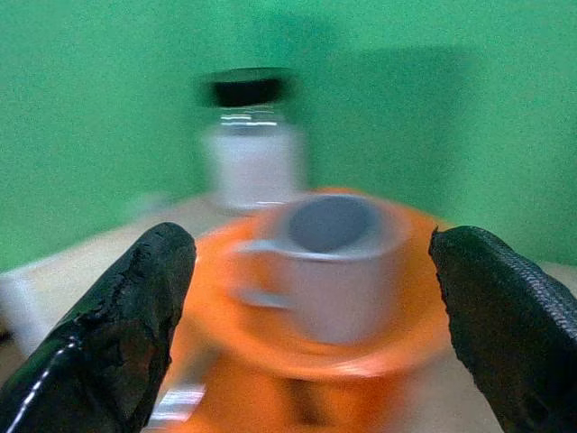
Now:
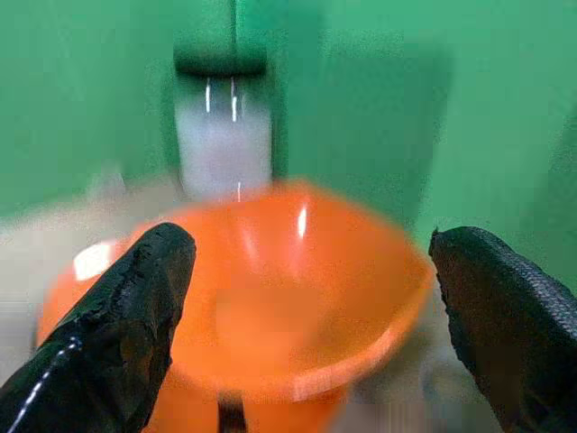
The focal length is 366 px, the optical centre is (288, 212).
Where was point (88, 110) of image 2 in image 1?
[128, 142]
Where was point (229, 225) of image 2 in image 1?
hidden
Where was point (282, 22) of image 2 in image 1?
[299, 43]
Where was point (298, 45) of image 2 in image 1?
[317, 63]
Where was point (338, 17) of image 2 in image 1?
[354, 33]
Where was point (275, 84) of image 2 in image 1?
[297, 101]
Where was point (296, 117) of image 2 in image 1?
[319, 130]
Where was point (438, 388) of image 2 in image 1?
hidden
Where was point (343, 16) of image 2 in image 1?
[359, 32]
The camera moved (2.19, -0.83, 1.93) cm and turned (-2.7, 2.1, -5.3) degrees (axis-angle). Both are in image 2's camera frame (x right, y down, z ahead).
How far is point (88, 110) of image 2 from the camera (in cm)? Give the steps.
Same point in image 1: (128, 142)
Lens distortion: small
With the camera's turn undone = (128, 142) rotated by (2.7, -2.1, 5.3) degrees = (118, 107)
Shift in x = 118 − 88 = 30 px
Pixels from centre = 118 − 288 = -170 px
Depth = (focal length × move right − pixels from centre × move ahead) ÷ shift = (366 × 2.19 − (-170) × 1.93) ÷ 30 = (801.54 − (-328.1)) ÷ 30 = 1129.64 ÷ 30 = 37.7 cm
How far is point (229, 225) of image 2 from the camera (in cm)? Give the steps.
Same point in image 1: hidden, so can't triangulate
Estimated depth ≈ 29.2 cm
